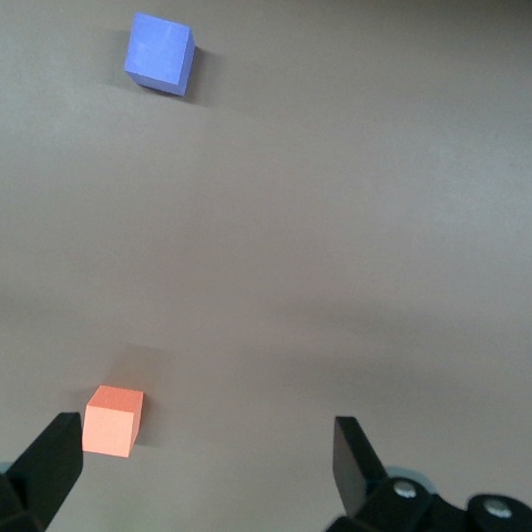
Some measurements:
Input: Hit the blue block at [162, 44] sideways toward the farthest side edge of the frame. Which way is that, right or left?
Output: right
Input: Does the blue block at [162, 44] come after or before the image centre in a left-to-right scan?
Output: before
